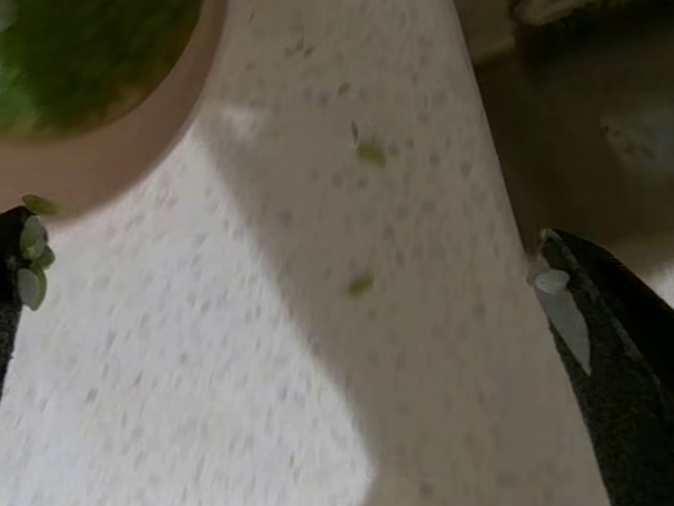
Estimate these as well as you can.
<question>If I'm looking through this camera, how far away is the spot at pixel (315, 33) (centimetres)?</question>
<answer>18.5</answer>
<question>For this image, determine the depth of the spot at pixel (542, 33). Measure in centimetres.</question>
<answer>39.3</answer>
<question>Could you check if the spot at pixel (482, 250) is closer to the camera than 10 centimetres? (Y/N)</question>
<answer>N</answer>
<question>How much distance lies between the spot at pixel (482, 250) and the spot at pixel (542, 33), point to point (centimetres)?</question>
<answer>22.3</answer>
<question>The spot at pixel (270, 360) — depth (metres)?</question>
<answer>0.224</answer>
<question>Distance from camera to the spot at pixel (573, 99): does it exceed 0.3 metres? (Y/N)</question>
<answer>Y</answer>
